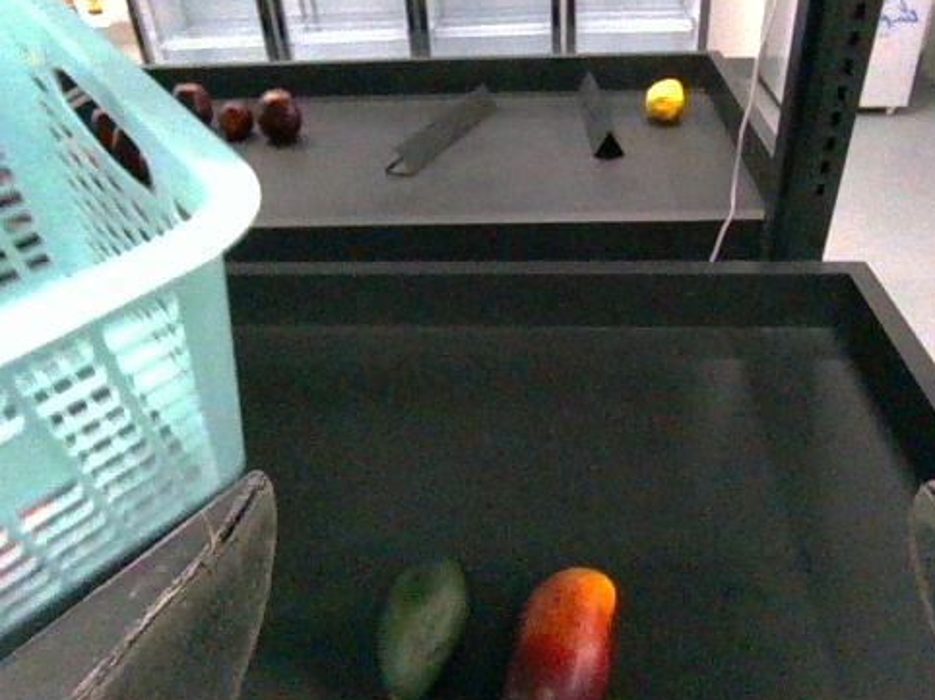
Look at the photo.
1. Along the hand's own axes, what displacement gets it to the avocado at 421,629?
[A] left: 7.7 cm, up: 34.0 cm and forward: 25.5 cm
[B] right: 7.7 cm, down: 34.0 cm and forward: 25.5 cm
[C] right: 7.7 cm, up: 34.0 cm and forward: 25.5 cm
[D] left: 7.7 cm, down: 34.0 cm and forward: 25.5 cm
[D]
